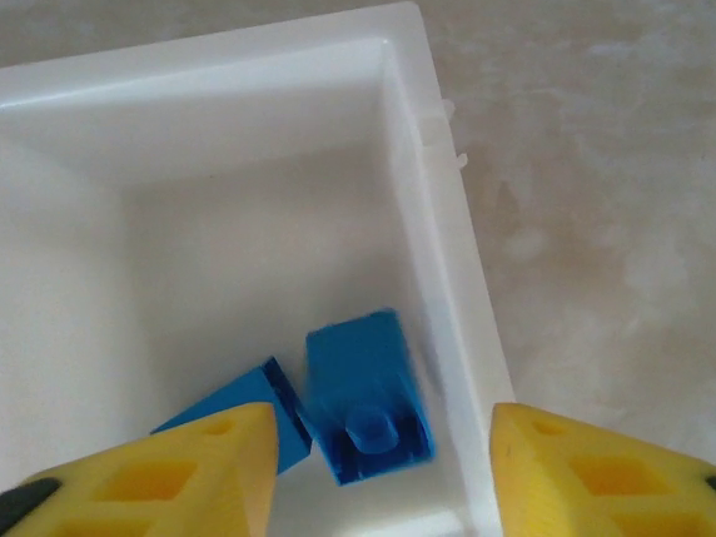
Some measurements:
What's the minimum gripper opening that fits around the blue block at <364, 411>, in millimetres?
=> 33 millimetres
